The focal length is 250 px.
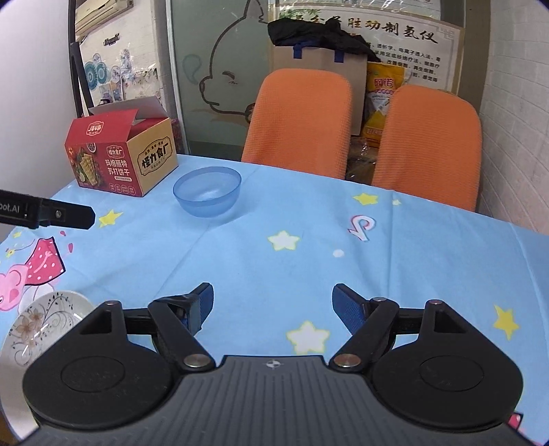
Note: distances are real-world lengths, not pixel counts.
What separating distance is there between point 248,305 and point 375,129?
103.8cm

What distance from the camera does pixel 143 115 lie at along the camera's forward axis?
42.1 cm

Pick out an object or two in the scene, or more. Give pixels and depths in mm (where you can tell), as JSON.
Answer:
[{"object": "air conditioner", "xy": [102, 17]}, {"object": "cracker box", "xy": [120, 161], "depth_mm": 376}, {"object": "table", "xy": [394, 260], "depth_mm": 292}, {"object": "Chinese poster", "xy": [411, 37], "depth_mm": 811}]

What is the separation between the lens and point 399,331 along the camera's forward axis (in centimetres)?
8.1

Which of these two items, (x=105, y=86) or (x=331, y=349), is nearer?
(x=331, y=349)

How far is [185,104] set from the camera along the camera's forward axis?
60.21 inches

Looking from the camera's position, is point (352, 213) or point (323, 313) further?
point (352, 213)

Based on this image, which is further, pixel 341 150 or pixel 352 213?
pixel 341 150

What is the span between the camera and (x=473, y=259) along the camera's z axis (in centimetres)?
28.0

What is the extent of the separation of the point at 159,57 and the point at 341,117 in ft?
4.696

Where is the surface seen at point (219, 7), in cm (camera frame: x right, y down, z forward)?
(-31.1, -124.1, 105.2)

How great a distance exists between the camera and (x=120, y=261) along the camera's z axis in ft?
0.979

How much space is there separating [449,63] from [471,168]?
23.90 inches

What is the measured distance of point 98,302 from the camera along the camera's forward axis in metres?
0.245

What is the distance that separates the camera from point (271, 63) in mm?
1127

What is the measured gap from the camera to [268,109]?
0.843 metres

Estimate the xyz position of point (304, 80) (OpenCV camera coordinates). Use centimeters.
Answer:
(10.1, -47.9, 75.9)

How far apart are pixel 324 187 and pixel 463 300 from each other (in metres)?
0.280
